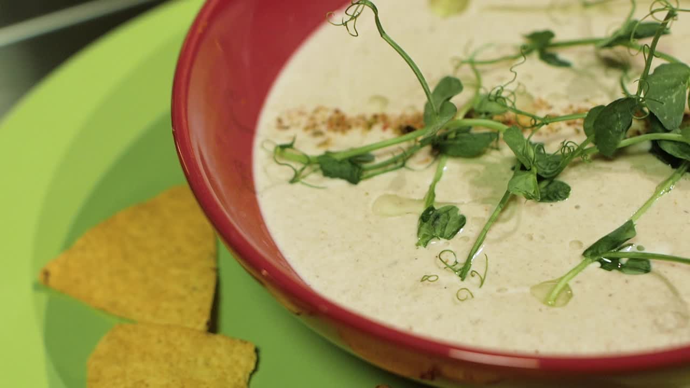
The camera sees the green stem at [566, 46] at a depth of 33 cm.
